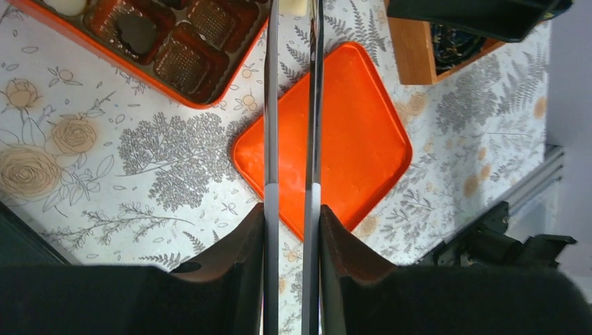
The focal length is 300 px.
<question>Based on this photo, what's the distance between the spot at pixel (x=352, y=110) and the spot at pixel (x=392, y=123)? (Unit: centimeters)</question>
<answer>6.7</answer>
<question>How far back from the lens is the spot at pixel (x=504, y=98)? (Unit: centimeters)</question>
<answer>48.7</answer>
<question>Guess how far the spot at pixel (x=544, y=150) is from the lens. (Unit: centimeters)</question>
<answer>59.8</answer>
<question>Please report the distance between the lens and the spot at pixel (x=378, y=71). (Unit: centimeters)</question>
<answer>34.9</answer>
